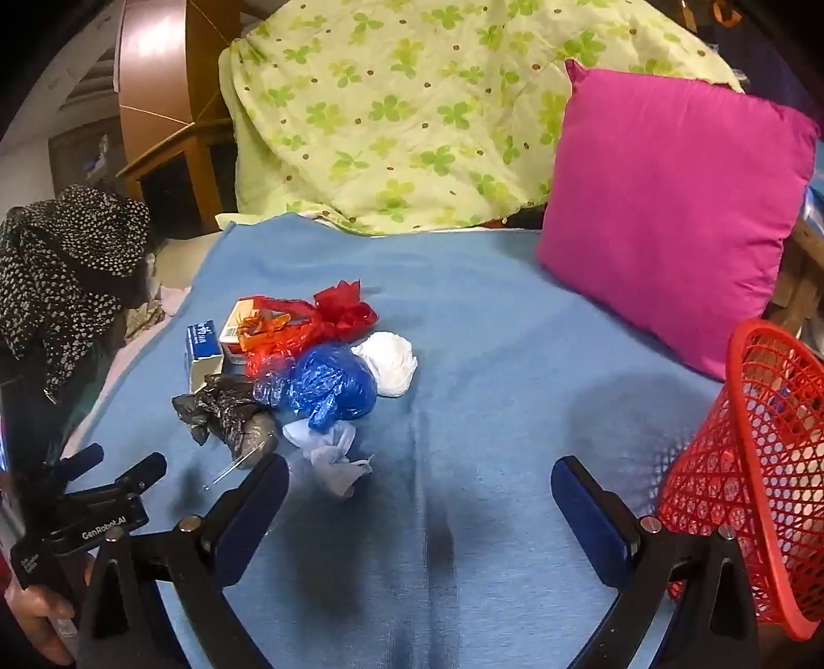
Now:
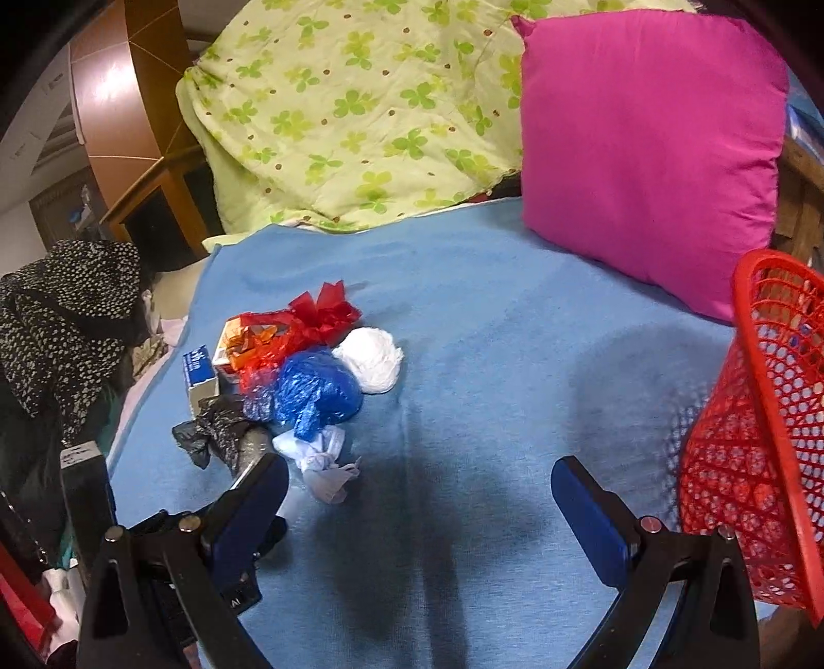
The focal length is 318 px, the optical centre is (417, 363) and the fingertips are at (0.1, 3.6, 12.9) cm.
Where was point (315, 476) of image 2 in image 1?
[326, 468]
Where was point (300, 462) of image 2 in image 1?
[310, 453]
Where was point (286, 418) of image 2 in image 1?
[301, 407]
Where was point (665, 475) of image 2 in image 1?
[646, 504]
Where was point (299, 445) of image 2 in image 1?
[312, 435]
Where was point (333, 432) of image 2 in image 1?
[345, 427]
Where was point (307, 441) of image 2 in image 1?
[320, 432]
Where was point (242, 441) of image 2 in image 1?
[249, 424]
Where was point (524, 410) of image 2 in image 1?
[525, 431]
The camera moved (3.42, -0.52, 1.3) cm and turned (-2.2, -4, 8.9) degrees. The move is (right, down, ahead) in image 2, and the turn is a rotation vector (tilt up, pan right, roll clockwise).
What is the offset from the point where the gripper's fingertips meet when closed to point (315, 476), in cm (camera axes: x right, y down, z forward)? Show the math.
In image 1: (326, 468)
Lens distortion: too large to triangulate
Depth ≈ 20.7 cm
Right of the camera ≈ -7.3 cm
Down from the camera ≈ 8.1 cm
From the fingertips = (right, down, depth) − fingertips = (-7.3, 8.1, 20.7) − (0.1, 3.6, 12.9) = (-7.4, 4.5, 7.8) cm
If I closed now, would that point be between the fingertips? no
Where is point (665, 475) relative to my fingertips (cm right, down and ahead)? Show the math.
In image 1: (646, 504)
Lens distortion: too large to triangulate
Depth ≈ 16.3 cm
Right of the camera ≈ 17.6 cm
Down from the camera ≈ 8.0 cm
From the fingertips = (right, down, depth) − fingertips = (17.6, 8.0, 16.3) − (0.1, 3.6, 12.9) = (17.5, 4.4, 3.4) cm
If I closed now, would that point be between the fingertips? no
